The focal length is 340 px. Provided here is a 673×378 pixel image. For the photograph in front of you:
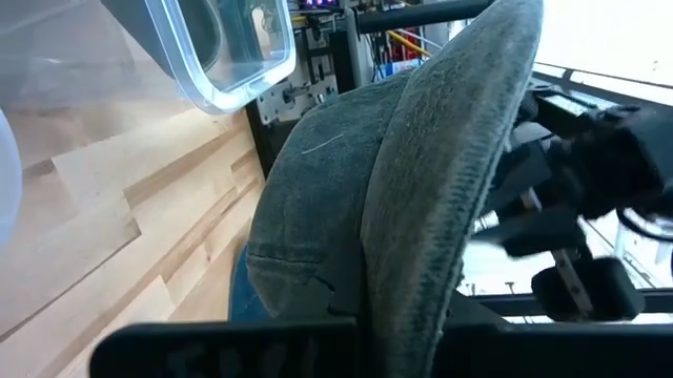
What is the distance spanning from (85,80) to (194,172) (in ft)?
0.700

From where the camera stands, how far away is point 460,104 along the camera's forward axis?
7.3cm

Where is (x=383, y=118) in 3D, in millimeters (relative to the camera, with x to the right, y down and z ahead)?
(16, -27, 124)

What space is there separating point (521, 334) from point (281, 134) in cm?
56.4

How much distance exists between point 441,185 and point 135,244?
31.1 centimetres

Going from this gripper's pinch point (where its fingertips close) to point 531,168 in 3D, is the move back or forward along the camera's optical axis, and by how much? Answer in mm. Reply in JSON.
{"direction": "forward", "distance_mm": 125}

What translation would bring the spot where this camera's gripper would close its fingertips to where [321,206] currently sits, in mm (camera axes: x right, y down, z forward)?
(-17, -14, 13)

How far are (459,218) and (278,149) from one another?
1.759 feet

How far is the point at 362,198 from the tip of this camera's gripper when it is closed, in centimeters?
1.7

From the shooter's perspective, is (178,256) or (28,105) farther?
(178,256)

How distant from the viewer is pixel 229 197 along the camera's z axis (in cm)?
46.6

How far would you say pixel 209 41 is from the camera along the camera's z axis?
0.876ft

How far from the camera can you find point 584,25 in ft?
8.883

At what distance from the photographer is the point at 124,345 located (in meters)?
0.035

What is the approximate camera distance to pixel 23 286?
212mm

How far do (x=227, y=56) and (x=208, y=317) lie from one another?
28.9cm

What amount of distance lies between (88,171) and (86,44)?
126mm

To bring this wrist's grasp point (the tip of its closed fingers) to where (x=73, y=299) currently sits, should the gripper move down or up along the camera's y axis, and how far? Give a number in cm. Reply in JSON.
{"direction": "down", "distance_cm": 5.8}

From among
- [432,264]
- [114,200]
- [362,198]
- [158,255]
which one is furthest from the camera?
[158,255]

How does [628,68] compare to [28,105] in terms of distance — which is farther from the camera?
[628,68]

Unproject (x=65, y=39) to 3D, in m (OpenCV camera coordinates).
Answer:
(-0.141, -0.079, 0.173)

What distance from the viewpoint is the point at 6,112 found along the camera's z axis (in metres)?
0.212

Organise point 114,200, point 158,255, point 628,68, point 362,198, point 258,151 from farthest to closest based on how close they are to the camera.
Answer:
point 628,68 → point 258,151 → point 158,255 → point 114,200 → point 362,198

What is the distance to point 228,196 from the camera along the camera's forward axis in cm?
46.3

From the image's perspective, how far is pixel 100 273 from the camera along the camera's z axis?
0.866 ft

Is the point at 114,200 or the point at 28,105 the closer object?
the point at 28,105

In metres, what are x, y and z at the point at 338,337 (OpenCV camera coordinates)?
(0.000, 0.015, 0.035)
